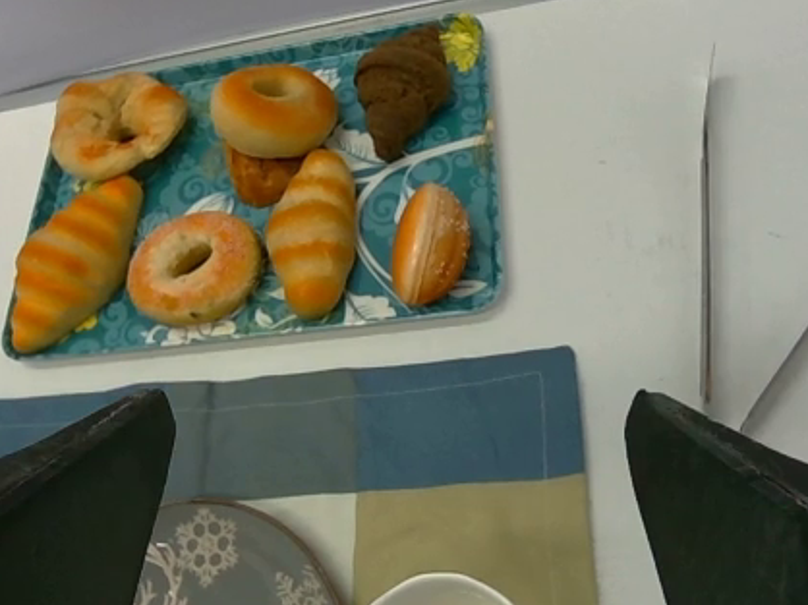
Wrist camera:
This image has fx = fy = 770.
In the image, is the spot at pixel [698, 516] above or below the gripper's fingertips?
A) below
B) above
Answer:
A
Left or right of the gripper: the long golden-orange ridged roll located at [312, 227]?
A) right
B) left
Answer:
B
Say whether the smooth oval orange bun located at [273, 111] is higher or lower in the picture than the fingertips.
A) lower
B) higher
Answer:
B
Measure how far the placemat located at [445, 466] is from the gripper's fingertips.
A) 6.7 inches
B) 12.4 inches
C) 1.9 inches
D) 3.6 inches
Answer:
B
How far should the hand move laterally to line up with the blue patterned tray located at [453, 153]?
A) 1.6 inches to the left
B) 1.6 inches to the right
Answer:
B
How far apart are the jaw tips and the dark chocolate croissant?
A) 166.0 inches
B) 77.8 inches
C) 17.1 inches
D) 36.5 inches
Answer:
C
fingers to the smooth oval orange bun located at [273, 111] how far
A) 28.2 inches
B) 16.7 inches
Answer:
B
